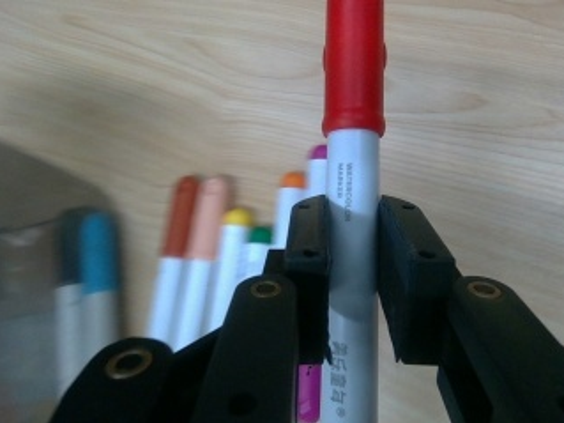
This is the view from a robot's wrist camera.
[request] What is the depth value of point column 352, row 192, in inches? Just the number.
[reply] 4
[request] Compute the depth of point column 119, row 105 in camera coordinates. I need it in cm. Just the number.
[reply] 27
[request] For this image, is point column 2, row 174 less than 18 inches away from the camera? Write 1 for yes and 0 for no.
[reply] 1
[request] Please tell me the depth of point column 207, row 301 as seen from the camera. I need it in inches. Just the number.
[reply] 8
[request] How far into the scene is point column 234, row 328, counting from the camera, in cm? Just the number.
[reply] 6
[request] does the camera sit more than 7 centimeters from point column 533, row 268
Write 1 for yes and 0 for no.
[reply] 1
